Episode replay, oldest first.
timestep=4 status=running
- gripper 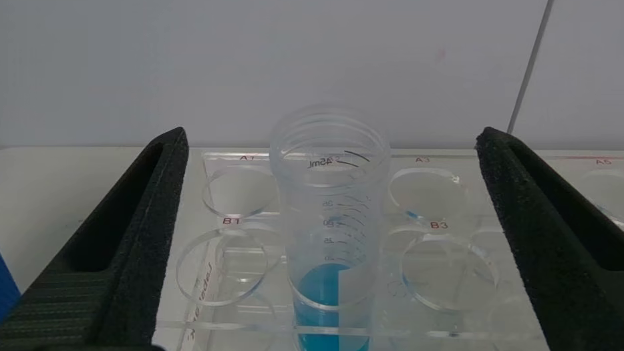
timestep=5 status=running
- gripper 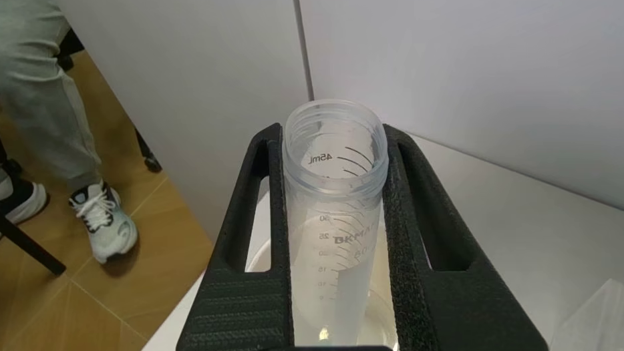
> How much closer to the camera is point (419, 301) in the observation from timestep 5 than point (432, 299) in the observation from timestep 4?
12.7 cm.
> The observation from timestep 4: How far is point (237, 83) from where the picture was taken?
28.3 cm.
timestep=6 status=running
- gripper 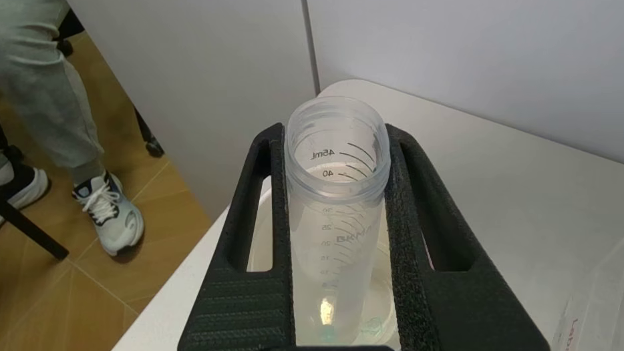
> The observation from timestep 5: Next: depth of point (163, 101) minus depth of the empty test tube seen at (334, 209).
49.9 cm.
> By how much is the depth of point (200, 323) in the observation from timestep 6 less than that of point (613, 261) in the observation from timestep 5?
19.7 cm.
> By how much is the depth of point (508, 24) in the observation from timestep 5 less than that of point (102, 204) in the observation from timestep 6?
88.6 cm.
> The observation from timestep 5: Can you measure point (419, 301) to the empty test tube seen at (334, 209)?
4.4 cm.
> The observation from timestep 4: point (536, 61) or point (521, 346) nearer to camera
Point (521, 346).
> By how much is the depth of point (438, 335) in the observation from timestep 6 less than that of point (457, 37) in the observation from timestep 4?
18.8 cm.
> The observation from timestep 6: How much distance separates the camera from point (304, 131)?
13.3 cm.
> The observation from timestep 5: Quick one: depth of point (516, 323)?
7.1 cm.
